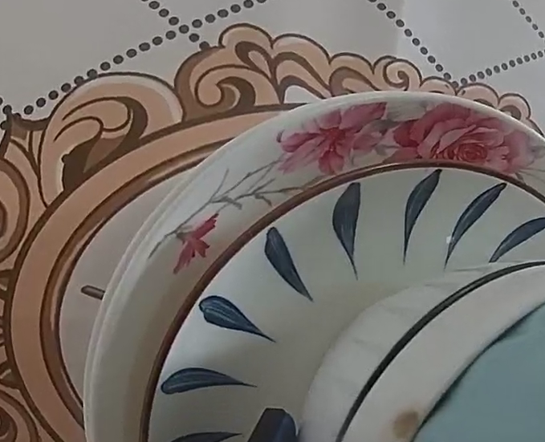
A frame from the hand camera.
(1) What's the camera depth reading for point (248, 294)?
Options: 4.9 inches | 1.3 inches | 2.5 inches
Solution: 4.9 inches
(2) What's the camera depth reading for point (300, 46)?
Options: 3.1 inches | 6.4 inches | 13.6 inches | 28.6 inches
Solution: 6.4 inches
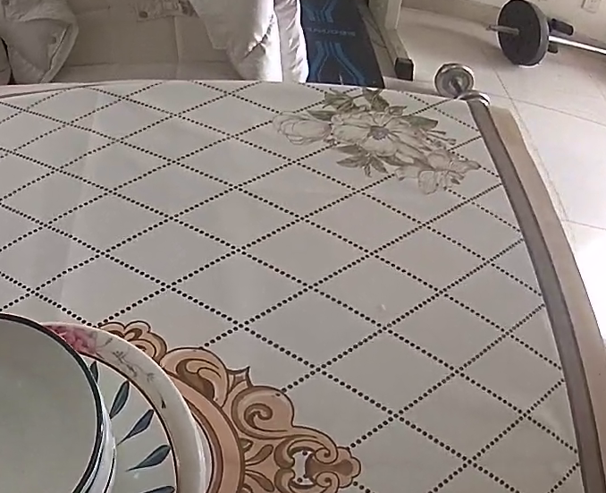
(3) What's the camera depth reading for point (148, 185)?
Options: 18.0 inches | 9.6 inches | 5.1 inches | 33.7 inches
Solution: 18.0 inches
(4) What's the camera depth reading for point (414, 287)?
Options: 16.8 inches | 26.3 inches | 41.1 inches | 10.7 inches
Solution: 16.8 inches
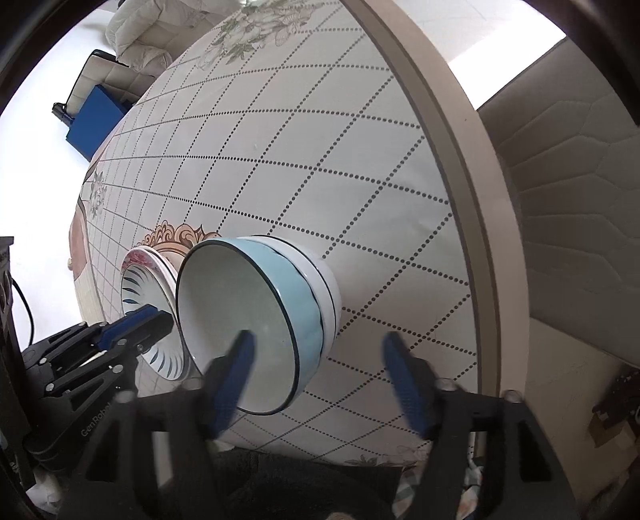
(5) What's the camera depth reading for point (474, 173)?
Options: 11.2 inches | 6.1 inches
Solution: 6.1 inches
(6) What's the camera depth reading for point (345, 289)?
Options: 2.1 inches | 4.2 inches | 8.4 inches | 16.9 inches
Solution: 8.4 inches
